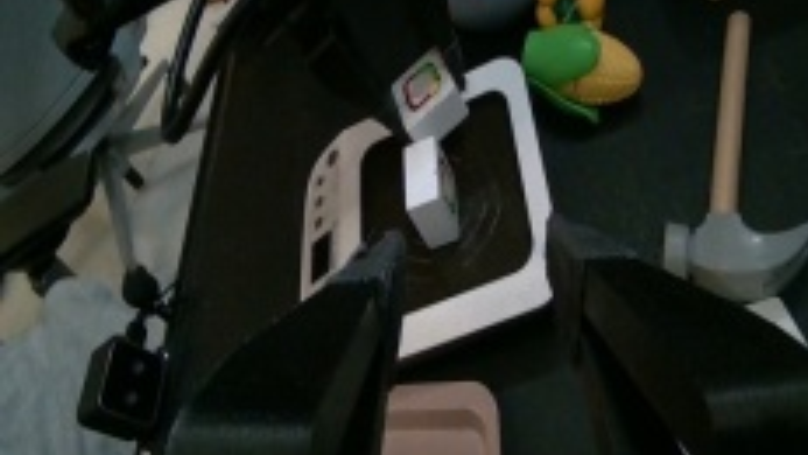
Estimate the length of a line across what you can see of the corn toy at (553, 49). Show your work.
Actual size ≈ 5.4 cm
Edge pixels: (521, 62), (599, 32)
Size in the image = sqrt((599 - 521)^2 + (62 - 32)^2) = 84 px
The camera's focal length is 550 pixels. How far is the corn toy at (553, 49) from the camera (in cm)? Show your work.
Depth = focal length * actual size / size in the image = 550 * 5.4 / 84 = 35.4 cm
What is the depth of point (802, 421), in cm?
7.1
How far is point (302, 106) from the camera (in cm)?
51.2
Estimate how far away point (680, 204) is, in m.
0.33
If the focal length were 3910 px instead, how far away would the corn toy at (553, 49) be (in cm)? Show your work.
Depth = focal length * actual size / size in the image = 3910 * 5.4 / 84 = 251.4 cm
